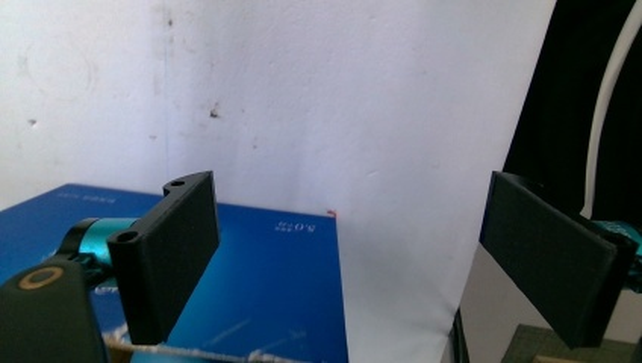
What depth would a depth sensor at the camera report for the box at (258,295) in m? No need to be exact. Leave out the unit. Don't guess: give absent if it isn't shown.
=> 0.19
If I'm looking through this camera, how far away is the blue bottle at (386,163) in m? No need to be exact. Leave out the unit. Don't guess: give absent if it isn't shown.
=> absent
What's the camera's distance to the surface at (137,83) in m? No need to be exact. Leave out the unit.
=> 0.26
